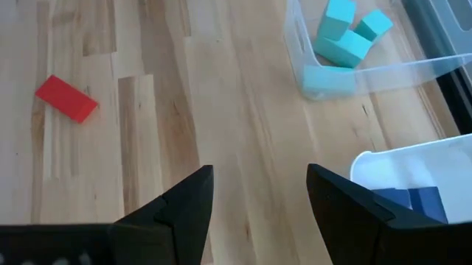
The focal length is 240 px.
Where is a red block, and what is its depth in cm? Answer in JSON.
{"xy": [56, 92], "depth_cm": 28.1}
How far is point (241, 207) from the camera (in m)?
0.262
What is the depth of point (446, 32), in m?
0.309
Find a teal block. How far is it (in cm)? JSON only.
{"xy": [344, 51], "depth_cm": 28.9}
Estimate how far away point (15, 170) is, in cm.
26.5
